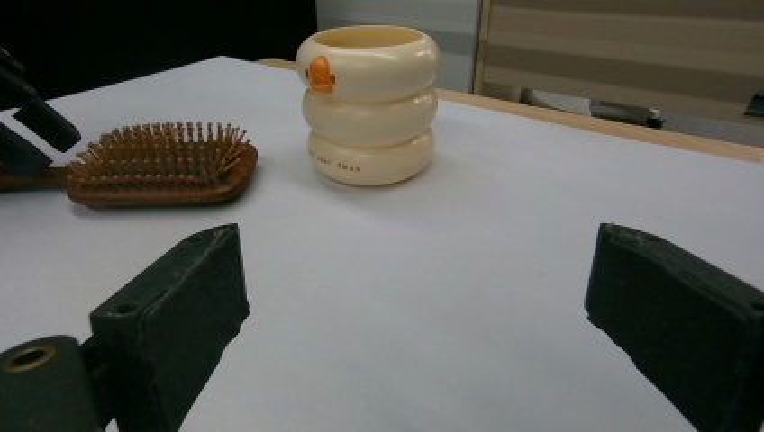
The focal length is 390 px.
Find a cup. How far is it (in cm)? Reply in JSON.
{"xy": [366, 65], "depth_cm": 24.4}
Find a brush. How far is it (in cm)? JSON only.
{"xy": [161, 164], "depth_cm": 28.2}
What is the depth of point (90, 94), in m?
0.504
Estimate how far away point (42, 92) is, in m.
1.140
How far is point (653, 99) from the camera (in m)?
1.220
